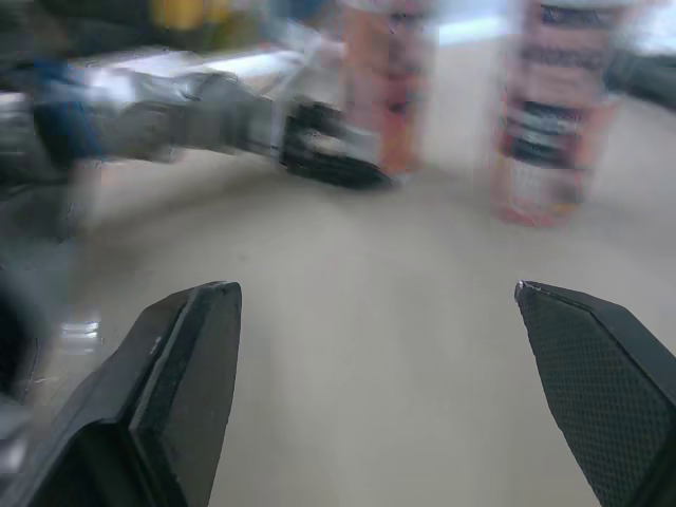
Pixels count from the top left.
Prompt: Which of point (55, 161) and point (571, 382) is at the greater distance from the camera?
Response: point (55, 161)

Prompt: What is the Euclidean distance between point (55, 161) and point (586, 17) (inches)? Digits only.
Response: 13.6

Prompt: What's the camera's distance to point (362, 99) (inches)? Digits only.
Response: 12.2

Prompt: What's the z-distance of point (586, 17) from the camera (inches)? Digits only.
Response: 8.4

Prompt: which is nearer, point (337, 213) or point (574, 51)
Response: point (574, 51)

Prompt: For this image, determine the depth of point (185, 106). Report lengths in inches. Digits only.
Response: 12.3

Prompt: How far is point (571, 382) located from point (362, 99) (inches)? Digits only.
Response: 10.7

